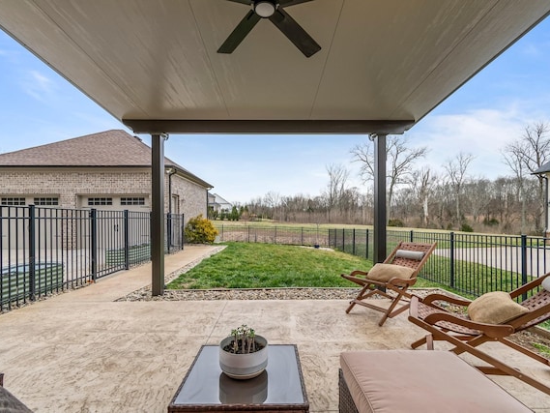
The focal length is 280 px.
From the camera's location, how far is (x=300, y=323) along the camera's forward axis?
3.30 m

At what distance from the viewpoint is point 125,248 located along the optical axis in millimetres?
6619

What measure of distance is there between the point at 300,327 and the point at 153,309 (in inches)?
80.2

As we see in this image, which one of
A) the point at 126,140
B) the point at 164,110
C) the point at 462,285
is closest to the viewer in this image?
the point at 164,110

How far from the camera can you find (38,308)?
380cm

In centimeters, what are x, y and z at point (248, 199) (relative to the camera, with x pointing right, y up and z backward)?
(-183, 46, -1933)

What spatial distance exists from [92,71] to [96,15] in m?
0.96

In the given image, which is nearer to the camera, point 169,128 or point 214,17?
point 214,17

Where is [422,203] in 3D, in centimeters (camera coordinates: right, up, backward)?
(872, 16, -1647)

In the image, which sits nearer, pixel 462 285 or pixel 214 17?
pixel 214 17

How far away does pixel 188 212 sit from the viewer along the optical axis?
12.4 metres

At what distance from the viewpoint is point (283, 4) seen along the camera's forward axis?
69.1 inches

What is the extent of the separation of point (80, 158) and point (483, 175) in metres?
20.0

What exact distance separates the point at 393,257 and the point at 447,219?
14366mm

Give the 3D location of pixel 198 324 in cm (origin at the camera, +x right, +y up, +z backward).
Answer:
(-91, -140, -328)

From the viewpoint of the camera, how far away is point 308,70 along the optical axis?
285 centimetres

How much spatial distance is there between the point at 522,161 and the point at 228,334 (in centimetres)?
1788

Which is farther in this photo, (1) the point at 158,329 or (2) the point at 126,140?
(2) the point at 126,140

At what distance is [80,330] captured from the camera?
3075 millimetres

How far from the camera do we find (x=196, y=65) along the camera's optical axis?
2.75 metres

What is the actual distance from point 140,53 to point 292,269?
18.0ft

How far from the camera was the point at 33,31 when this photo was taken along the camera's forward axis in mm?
2293

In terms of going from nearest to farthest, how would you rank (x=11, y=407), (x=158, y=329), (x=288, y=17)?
(x=11, y=407)
(x=288, y=17)
(x=158, y=329)
